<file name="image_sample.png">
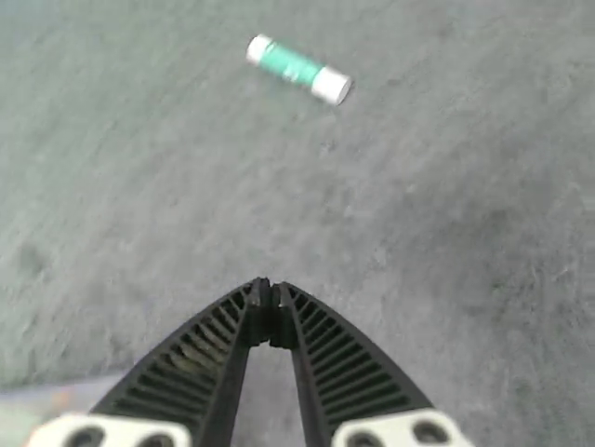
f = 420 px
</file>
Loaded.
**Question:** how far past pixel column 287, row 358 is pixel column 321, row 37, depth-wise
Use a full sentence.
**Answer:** Taking pixel column 287, row 358 as the reference, pixel column 321, row 37 is farther away by 6.5cm.

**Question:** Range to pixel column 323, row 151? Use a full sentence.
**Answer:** From where the picture was taken, pixel column 323, row 151 is about 31.4cm away.

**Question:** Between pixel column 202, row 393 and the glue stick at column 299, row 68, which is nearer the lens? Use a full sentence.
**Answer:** Checking the glue stick at column 299, row 68 against pixel column 202, row 393, the one with less depth is pixel column 202, row 393.

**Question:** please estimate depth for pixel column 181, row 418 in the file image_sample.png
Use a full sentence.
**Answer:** The distance between the lens and pixel column 181, row 418 in the file image_sample.png is 8.0cm.

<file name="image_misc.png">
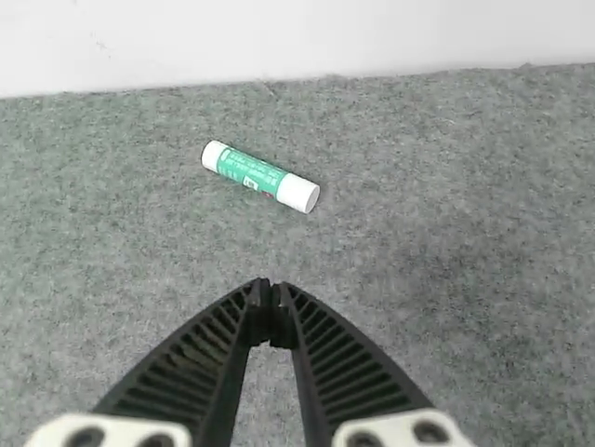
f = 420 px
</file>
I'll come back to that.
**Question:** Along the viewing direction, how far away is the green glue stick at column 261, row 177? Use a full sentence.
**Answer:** Relative to the camera, the green glue stick at column 261, row 177 sits at a depth of 27.9cm.

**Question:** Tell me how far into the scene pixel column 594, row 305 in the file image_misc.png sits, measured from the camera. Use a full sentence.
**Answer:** From where the picture was taken, pixel column 594, row 305 in the file image_misc.png is about 22.6cm away.

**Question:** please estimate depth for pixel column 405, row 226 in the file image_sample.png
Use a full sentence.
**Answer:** Pixel column 405, row 226 in the file image_sample.png is at a depth of 28.8cm.

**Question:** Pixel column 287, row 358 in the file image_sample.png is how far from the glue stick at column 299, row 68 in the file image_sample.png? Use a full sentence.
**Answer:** As the crow flies, the glue stick at column 299, row 68 in the file image_sample.png to pixel column 287, row 358 in the file image_sample.png is 21.0cm.

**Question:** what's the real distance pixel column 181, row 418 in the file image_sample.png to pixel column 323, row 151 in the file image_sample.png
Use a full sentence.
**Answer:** In the real scene, pixel column 181, row 418 in the file image_sample.png and pixel column 323, row 151 in the file image_sample.png are separated by 25.3cm, point to point.

